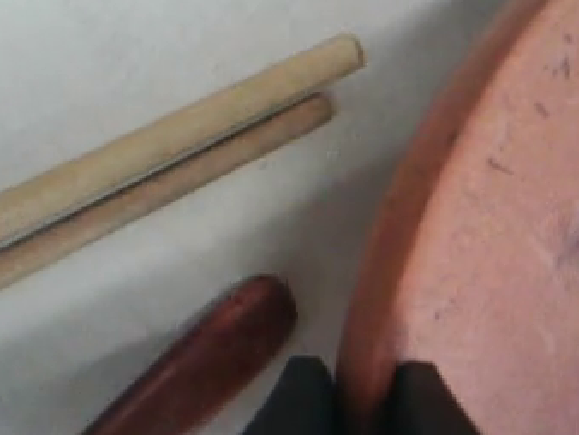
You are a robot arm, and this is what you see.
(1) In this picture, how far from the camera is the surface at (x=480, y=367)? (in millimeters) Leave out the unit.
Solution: 138
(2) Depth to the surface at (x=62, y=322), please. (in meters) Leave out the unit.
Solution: 0.152
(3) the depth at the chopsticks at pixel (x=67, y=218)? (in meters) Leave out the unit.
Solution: 0.148
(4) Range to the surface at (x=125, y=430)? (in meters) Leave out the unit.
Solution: 0.153
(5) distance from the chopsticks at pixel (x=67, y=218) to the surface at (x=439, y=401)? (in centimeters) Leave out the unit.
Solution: 7.5
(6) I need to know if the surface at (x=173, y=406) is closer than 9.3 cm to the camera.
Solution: No
